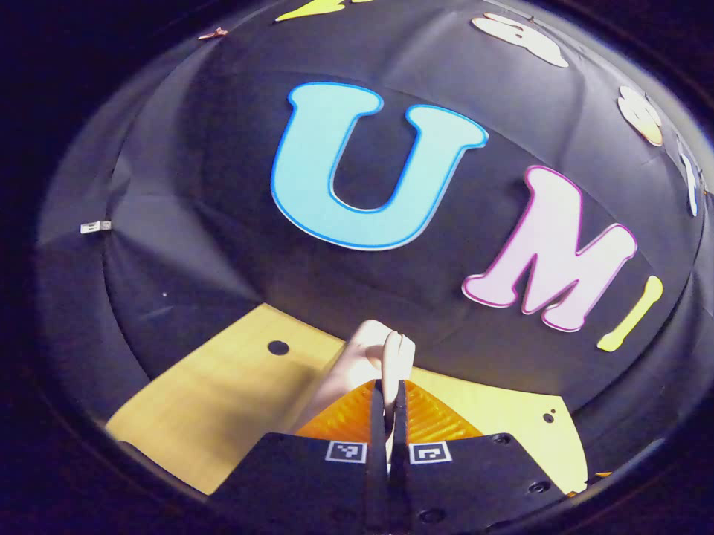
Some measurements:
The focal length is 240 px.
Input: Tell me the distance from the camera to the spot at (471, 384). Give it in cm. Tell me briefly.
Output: It's about 57.0 cm away.
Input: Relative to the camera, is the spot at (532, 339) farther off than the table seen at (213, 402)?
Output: yep
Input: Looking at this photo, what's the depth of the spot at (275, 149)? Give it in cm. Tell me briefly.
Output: Around 34.9 cm.
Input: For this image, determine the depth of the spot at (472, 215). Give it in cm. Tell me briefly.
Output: 34.5 cm.
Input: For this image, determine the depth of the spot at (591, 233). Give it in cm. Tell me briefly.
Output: 28.5 cm or so.
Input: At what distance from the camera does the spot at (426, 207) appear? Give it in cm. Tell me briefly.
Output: The spot at (426, 207) sits about 35.2 cm away.
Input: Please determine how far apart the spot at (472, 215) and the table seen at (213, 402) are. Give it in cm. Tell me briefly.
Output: I'd say 62.6 cm.
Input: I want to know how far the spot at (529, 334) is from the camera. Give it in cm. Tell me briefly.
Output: It's roughly 42.0 cm from the lens.
